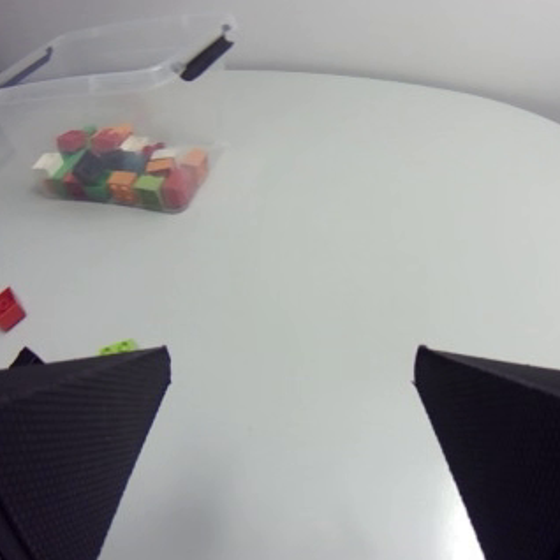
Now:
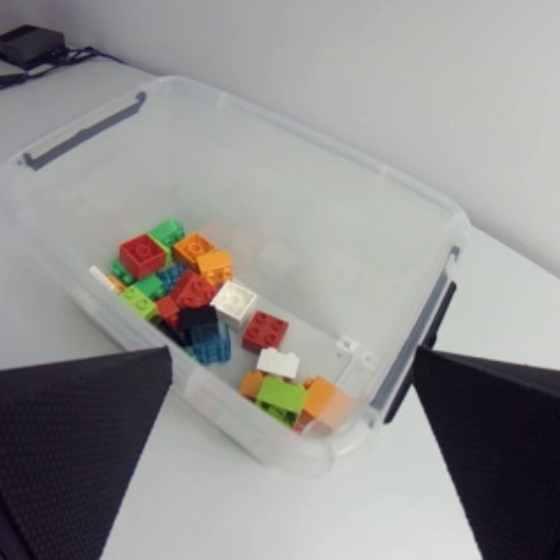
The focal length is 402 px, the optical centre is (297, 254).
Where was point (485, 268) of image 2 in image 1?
[317, 88]
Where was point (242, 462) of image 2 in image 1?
[160, 218]
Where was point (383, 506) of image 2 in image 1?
[267, 212]
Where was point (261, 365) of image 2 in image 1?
[156, 156]
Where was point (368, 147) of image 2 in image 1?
hidden
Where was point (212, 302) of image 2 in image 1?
[121, 147]
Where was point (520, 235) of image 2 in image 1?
[342, 64]
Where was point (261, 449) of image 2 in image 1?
[124, 88]
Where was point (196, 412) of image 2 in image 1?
[125, 207]
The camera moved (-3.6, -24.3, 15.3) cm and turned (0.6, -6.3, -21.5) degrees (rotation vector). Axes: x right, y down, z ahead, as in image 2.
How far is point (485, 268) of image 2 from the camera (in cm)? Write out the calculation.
In image 1: (317, 88)
Lens distortion: too large to triangulate
Estimated depth ~ 46.2 cm
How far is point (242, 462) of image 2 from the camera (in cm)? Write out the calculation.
In image 1: (160, 218)
Lens distortion: too large to triangulate
Estimated depth ~ 28.4 cm
